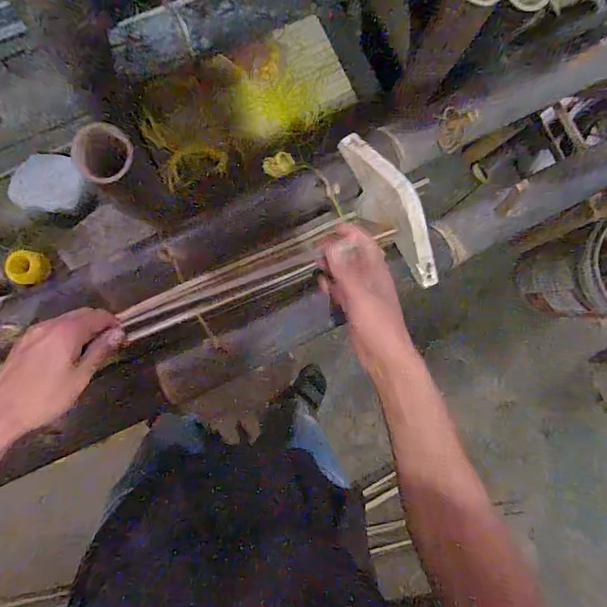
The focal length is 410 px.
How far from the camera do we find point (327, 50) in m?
0.856

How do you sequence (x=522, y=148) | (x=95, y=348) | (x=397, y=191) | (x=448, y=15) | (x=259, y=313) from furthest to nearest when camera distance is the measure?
(x=448, y=15), (x=522, y=148), (x=259, y=313), (x=397, y=191), (x=95, y=348)

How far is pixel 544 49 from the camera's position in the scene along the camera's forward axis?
707mm

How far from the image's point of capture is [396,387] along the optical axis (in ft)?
1.146

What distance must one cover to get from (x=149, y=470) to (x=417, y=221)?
379 millimetres

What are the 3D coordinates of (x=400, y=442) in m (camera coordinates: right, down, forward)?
(0.084, 0.120, 0.352)

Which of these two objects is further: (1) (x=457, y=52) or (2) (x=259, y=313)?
(1) (x=457, y=52)

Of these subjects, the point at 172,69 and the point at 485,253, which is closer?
the point at 485,253

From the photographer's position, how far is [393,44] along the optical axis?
0.802 meters

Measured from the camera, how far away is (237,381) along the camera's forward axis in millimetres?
459

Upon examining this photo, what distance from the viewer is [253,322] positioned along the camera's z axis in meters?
0.462

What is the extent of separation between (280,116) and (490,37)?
42.3 centimetres

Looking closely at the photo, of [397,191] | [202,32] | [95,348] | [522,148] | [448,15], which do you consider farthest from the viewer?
[448,15]

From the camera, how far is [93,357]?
1.181 ft

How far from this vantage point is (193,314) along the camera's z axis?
1.477 ft

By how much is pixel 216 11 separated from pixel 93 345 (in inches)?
21.53

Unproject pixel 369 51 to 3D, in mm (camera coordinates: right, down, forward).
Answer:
(136, -514, 832)

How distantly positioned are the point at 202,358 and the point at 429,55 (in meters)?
0.705

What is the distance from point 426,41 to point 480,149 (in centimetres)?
37.0

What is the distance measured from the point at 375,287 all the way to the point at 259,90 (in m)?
0.677

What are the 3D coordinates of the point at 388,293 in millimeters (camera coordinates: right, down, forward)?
(75, -9, 360)

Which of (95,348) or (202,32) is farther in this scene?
(202,32)

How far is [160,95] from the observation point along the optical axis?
653mm
